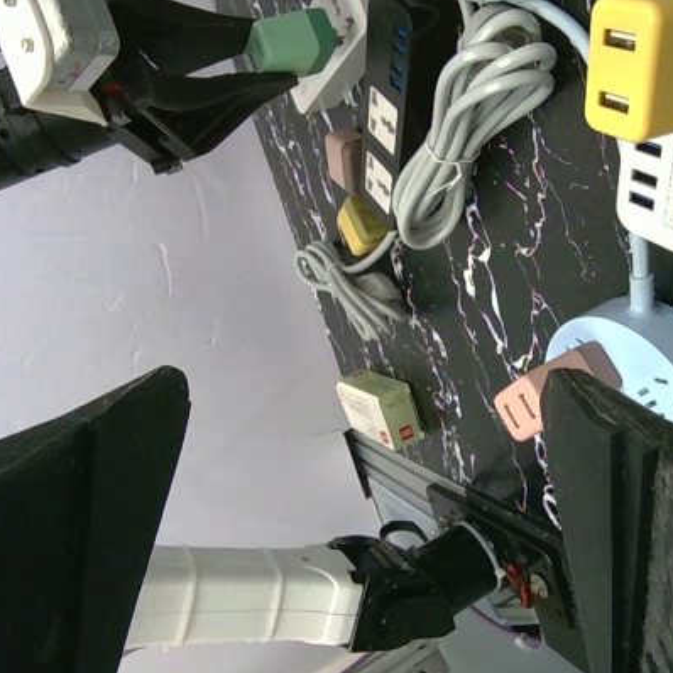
If this photo were rotated 90 degrees clockwise, would the green plug near x=291, y=43 be below or above the yellow adapter near x=672, y=39? Answer in JSON.
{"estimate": "above"}
To guide a person at the camera from the green plug near x=291, y=43 to the yellow adapter near x=672, y=39, do I say go right or left? Answer in JSON.
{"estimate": "right"}
Suppose a cable pulls the green plug near x=291, y=43 and the yellow adapter near x=672, y=39 toward the lens at the same speed. Does the green plug near x=291, y=43 arrive first? Answer in JSON.
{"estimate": "no"}
Would it be correct to say the yellow adapter near x=672, y=39 sits farther from the lens than the green plug near x=291, y=43? Answer in JSON.
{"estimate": "no"}
